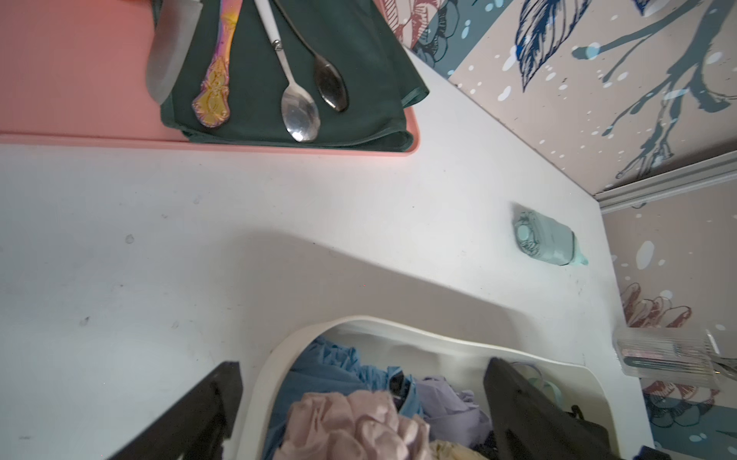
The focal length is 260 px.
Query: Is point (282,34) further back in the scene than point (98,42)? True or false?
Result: true
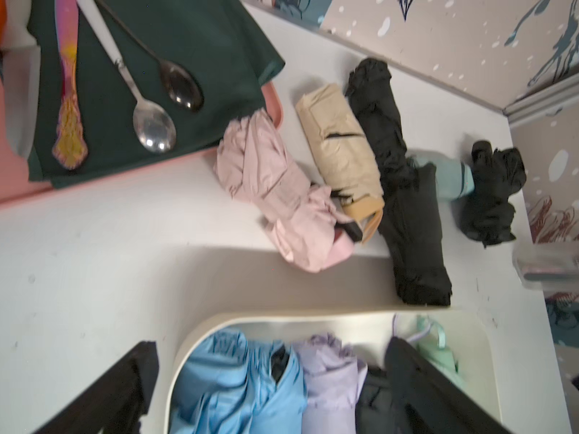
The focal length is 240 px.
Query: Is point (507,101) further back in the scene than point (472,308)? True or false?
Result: true
